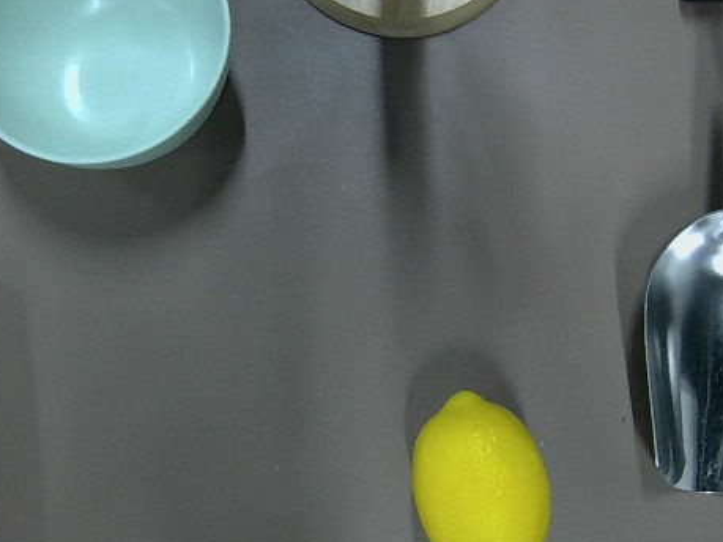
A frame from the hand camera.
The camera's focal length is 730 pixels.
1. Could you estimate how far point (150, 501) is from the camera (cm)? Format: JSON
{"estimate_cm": 37.9}
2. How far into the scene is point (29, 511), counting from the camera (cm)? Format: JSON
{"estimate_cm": 37.9}
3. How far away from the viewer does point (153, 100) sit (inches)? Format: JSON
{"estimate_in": 16.2}
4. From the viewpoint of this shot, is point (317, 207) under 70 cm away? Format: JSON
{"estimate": true}
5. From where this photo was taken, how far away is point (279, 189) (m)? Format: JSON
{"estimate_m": 0.407}
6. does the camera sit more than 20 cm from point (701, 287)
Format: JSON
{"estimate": true}
